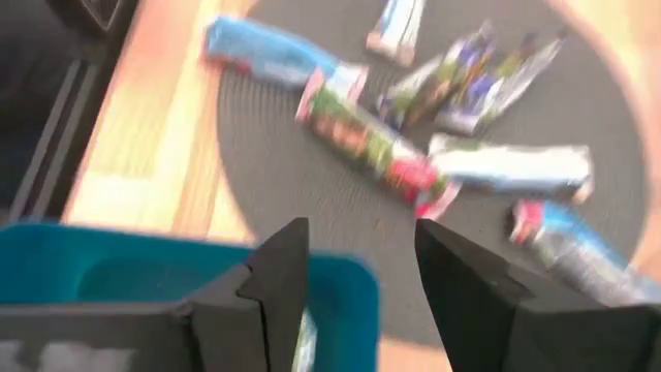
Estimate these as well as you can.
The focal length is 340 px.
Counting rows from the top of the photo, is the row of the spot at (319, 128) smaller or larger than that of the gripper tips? smaller
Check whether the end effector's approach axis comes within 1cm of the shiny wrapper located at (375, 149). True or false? false
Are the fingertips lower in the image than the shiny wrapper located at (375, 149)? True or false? true
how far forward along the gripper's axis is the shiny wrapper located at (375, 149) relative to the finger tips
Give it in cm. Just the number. 13.3
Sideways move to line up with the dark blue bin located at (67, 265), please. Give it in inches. 6.6 left
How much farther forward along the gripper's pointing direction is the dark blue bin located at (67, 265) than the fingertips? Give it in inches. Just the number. 2.9
